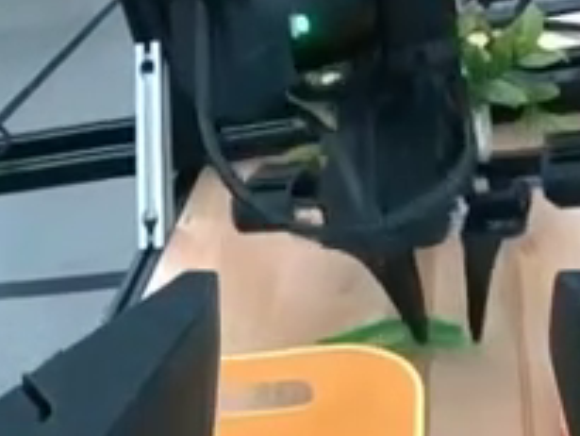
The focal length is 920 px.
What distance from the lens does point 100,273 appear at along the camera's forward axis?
214.6 centimetres

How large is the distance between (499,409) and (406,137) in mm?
142

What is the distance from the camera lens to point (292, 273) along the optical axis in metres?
0.557

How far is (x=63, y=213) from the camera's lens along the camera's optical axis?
8.094 ft

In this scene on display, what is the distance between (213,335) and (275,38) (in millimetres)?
243

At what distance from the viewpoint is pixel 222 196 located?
0.662m

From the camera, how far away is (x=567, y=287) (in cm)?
10.3

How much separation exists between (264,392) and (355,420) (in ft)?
0.124

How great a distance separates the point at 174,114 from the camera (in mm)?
670

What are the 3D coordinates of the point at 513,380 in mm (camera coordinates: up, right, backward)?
(-76, 105, -437)

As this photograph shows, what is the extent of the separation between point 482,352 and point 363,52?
6.85 inches

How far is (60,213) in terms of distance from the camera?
247.2 centimetres

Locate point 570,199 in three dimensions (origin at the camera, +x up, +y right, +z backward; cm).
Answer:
(0.8, 11.9, -39.0)

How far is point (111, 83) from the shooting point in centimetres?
309.5

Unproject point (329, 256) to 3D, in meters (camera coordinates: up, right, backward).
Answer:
(-0.022, 0.024, -0.564)

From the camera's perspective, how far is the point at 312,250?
572 millimetres
